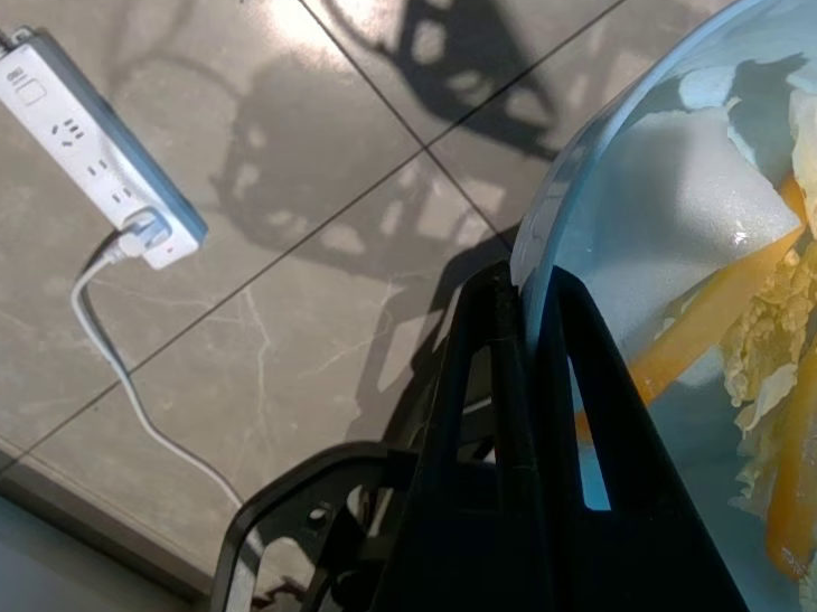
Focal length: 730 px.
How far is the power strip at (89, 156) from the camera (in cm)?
63.1
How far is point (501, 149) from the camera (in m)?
0.68
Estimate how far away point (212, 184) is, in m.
0.68
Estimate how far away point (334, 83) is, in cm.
63.4
